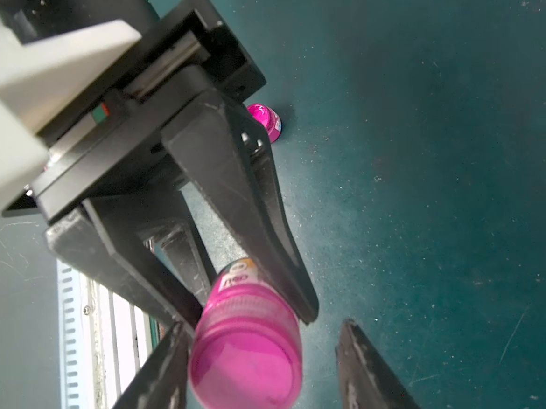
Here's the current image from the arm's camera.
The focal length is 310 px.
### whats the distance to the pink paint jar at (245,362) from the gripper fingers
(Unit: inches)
0.4 inches

